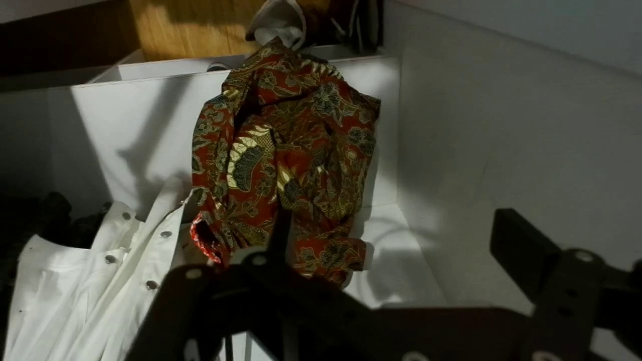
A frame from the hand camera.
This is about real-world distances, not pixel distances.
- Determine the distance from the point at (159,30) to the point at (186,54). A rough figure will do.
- 0.10 m
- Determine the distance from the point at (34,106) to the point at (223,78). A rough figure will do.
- 0.40 m
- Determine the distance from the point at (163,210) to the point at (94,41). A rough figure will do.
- 0.78 m
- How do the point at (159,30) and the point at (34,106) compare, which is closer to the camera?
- the point at (34,106)
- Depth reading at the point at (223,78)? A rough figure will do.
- 0.77 m
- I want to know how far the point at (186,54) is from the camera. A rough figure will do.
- 1.19 m
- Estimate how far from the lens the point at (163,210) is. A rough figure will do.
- 0.70 m
